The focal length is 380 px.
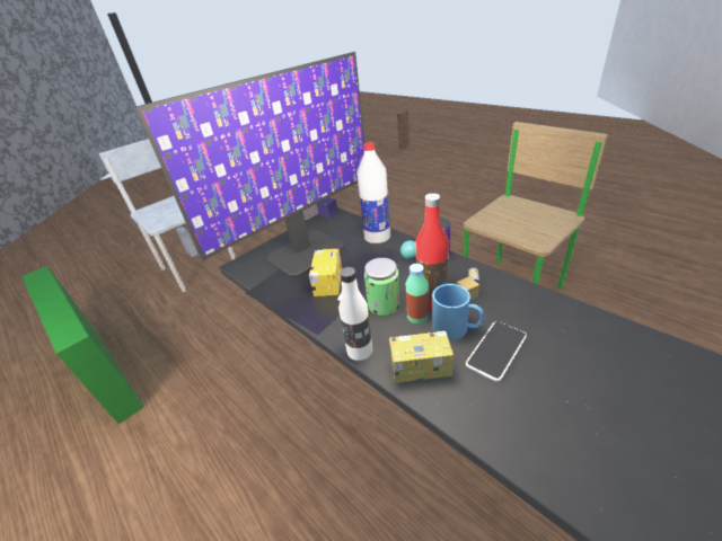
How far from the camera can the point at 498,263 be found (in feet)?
7.714

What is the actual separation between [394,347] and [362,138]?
0.735m

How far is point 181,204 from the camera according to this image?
35.41 inches

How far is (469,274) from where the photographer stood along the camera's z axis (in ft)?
3.391

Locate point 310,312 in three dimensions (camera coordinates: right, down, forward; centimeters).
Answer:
(-13.3, 11.2, 100.6)

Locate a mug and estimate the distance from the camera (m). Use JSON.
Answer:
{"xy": [452, 316], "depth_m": 0.835}

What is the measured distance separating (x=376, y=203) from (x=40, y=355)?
2206mm

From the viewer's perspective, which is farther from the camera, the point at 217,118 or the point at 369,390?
the point at 369,390

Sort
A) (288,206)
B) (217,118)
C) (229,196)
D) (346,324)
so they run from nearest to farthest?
(346,324)
(217,118)
(229,196)
(288,206)

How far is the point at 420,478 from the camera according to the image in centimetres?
139.1

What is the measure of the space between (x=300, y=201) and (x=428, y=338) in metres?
0.590

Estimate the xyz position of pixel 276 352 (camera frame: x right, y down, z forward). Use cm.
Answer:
(-43.6, 42.4, 196.4)

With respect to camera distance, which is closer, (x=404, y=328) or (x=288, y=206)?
(x=404, y=328)

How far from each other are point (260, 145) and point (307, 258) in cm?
36.9

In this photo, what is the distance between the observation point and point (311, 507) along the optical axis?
1351 millimetres

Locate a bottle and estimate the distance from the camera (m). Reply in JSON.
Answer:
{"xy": [373, 196], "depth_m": 1.144}

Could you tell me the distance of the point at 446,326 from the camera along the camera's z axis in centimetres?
85.8

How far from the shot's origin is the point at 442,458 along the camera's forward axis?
56.74 inches

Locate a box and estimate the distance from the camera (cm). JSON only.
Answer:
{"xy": [421, 356], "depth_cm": 76.4}

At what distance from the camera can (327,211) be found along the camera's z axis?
55.22 inches
